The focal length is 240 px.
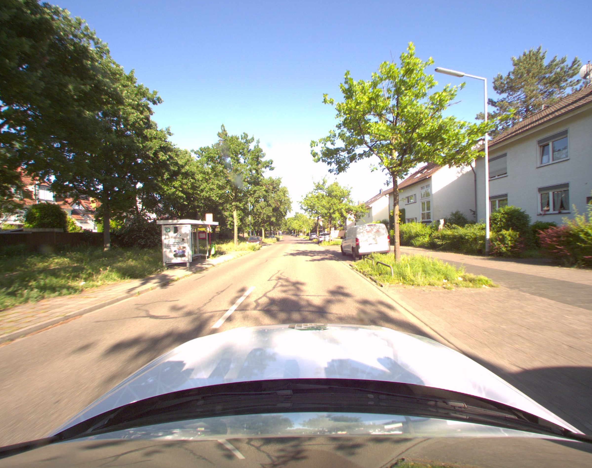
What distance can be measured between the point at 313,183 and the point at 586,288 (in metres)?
25.0

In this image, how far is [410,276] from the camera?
21.6ft

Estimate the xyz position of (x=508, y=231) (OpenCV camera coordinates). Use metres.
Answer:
(9.32, -0.11, 10.17)

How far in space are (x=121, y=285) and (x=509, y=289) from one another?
37.2 feet

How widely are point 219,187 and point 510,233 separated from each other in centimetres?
2143

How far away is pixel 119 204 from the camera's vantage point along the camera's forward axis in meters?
20.4

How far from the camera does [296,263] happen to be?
1248 centimetres

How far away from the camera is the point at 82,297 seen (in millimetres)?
6718

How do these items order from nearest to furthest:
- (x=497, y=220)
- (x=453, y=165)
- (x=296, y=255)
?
(x=453, y=165), (x=497, y=220), (x=296, y=255)

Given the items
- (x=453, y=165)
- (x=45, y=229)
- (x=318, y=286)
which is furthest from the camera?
(x=45, y=229)

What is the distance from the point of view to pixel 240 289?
22.2 ft

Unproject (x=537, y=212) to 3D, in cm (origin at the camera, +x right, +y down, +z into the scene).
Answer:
(1448, -124, 1378)

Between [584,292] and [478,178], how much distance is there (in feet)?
56.0

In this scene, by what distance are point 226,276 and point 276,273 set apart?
190 centimetres

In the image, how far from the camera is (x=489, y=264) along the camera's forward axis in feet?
28.9

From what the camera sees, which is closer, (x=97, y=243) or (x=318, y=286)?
(x=318, y=286)

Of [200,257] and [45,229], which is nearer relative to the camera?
[200,257]

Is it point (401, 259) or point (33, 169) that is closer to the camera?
point (401, 259)

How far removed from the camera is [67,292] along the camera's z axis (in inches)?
279

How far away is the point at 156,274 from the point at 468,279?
1141 cm

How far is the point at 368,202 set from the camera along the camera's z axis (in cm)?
5003

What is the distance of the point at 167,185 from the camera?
2016cm

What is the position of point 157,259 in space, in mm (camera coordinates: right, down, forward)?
(-7429, 1369, 13276)
